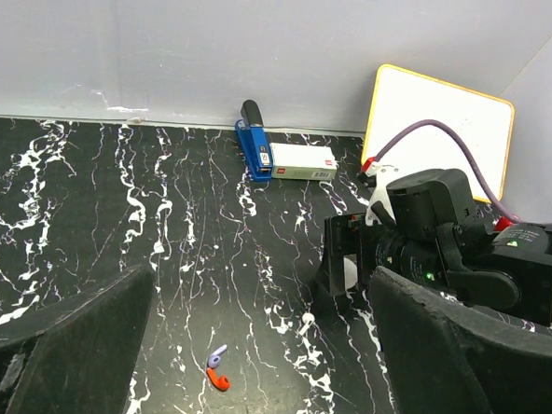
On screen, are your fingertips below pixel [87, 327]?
No.
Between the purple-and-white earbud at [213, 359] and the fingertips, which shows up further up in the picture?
The fingertips are further up in the picture.
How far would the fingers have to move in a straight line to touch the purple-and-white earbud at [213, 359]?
I'd put it at 31.3cm.
